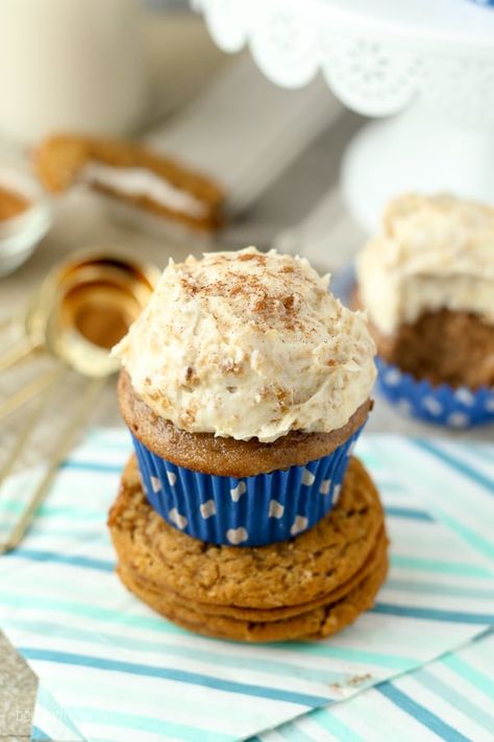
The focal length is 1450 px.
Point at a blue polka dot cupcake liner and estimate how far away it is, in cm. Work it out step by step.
Position in the image: (243, 497)
Endpoints: (147, 499), (337, 495)
Size in the image = √((337 - 147)² + (499 - 495)²) = 190 px
Actual size ≈ 5.4 cm
Distance from the camera = focal length · actual size / size in the image = 1450 · 5.4 / 190 = 41.2 cm
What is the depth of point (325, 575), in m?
0.416
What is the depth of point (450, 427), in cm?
54.0
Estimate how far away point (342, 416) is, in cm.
39.3
